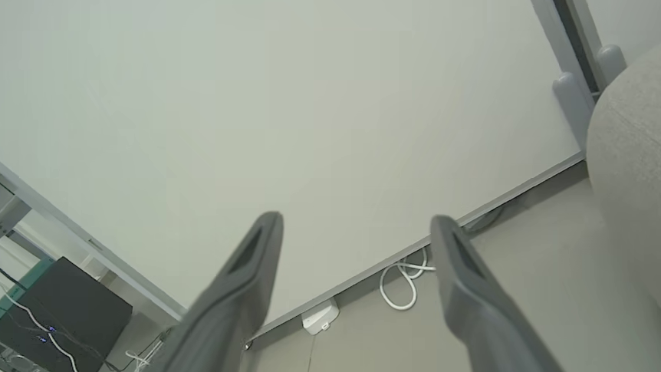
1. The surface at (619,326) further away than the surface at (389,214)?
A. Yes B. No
B
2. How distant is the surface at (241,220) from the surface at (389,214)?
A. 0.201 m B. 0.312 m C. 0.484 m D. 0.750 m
B
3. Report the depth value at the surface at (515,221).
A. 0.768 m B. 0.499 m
A
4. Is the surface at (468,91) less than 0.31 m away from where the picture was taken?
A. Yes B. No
B
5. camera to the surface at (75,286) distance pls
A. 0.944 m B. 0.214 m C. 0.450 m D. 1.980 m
D
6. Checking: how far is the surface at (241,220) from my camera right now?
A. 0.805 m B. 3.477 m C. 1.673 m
A
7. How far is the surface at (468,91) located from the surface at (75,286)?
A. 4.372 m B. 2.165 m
B
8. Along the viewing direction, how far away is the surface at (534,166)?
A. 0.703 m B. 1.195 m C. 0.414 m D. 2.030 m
A
